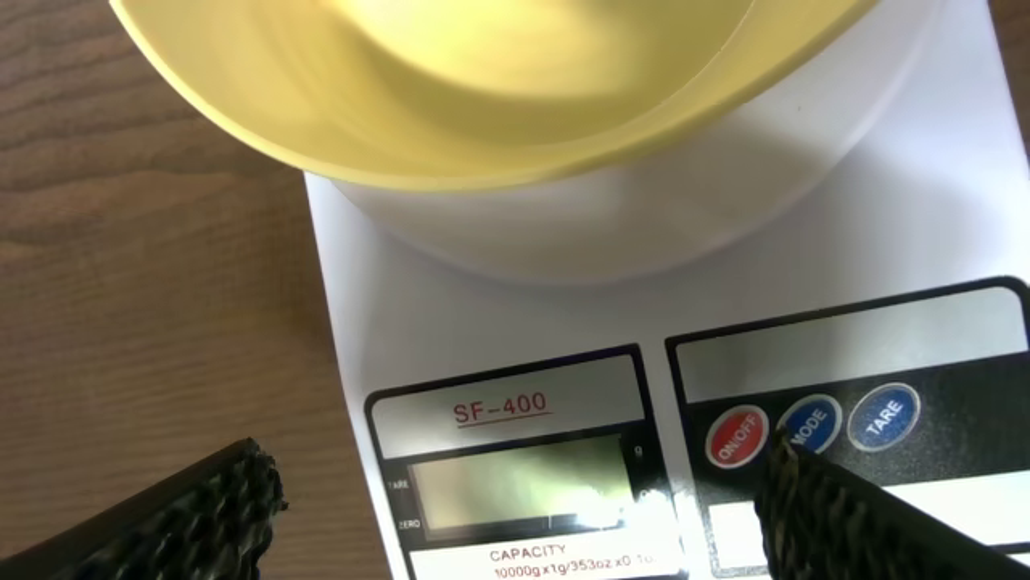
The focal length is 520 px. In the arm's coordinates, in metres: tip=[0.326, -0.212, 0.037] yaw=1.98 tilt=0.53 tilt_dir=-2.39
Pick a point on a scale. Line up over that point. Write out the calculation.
Scale: at (570, 408)
Going straight down, the gripper lands at: (536, 442)
Gap right in the picture ≈ 0.008 m
Gap up in the picture ≈ 0.008 m
Picture right, in the arm's axes = (cos(yaw), sin(yaw)) = (cos(1.98), sin(1.98)) = (-0.398, 0.917)
Picture up, in the arm's axes = (-sin(yaw), cos(yaw)) = (-0.917, -0.398)
Move = gap right × picture right + gap up × picture up = 0.008 × (-0.398, 0.917) + 0.008 × (-0.917, -0.398) = (-0.011, 0.004) m
Goal = tip + move = (0.326, -0.212) + (-0.011, 0.004) = (0.315, -0.208) m
Distance to move = √((-0.011)² + 0.004²) = 0.012 m
Lined up already (within 0.02 m)? 0.012 < 0.02, so yes
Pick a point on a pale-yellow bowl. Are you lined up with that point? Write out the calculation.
Pale-yellow bowl: at (420, 95)
Going straight down, the gripper lands at: (536, 442)
Gap right in the picture ≈ -0.021 m
Gap up in the picture ≈ 0.073 m
Picture right, in the arm's axes = (cos(yaw), sin(yaw)) = (cos(1.98), sin(1.98)) = (-0.398, 0.917)
Picture up, in the arm's axes = (-sin(yaw), cos(yaw)) = (-0.917, -0.398)
Move = gap right × picture right + gap up × picture up = -0.021 × (-0.398, 0.917) + 0.073 × (-0.917, -0.398) = (-0.059, -0.048) m
Goal = tip + move = (0.326, -0.212) + (-0.059, -0.048) = (0.267, -0.260) m
Distance to move = √((-0.059)² + (-0.048)²) = 0.076 m
Lined up (within 0.02 m)? 0.076 ≥ 0.02, so no
